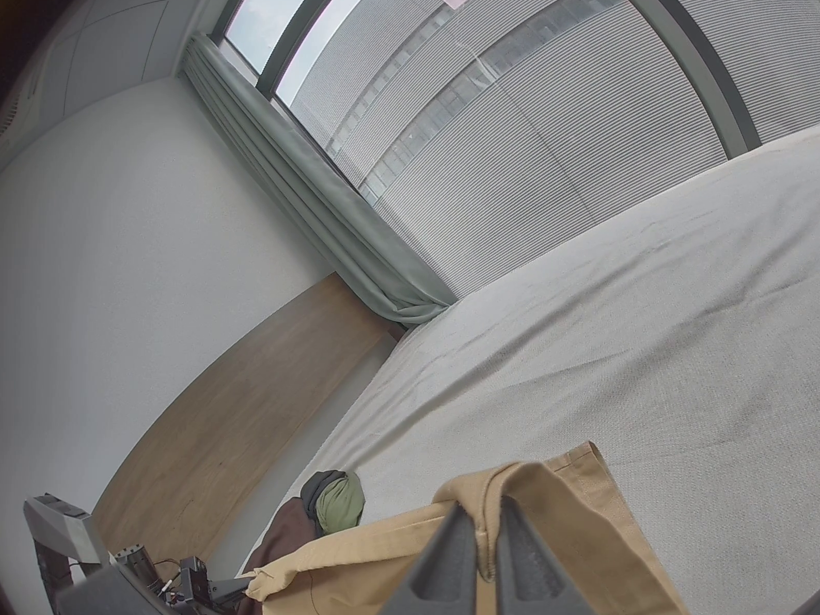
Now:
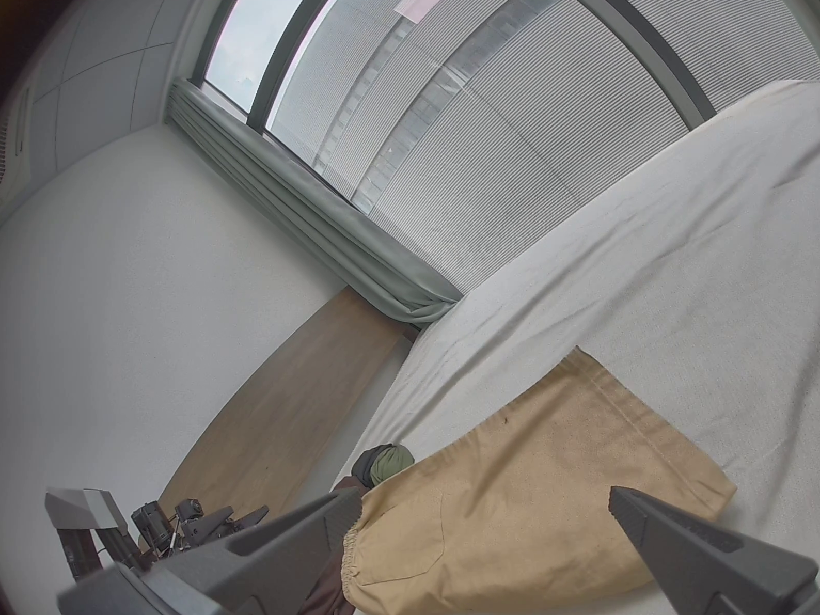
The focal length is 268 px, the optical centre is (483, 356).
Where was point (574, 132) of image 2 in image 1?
[603, 140]
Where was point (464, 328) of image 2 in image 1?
[450, 342]
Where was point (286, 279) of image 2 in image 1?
[271, 258]
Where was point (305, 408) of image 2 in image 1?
[269, 403]
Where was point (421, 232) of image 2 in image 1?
[420, 225]
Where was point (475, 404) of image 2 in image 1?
[440, 455]
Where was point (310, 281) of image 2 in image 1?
[296, 262]
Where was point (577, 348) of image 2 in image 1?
[584, 439]
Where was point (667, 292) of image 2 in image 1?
[714, 369]
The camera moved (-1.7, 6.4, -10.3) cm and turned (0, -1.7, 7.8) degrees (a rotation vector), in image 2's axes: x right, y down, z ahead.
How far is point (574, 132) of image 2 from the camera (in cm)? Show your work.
Match in image 1: (603, 140)
Lens distortion: too large to triangulate
Depth ~ 79.2 cm
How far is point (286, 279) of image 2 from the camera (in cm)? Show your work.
Match in image 1: (271, 258)
Lens distortion: too large to triangulate
Depth ~ 109.3 cm
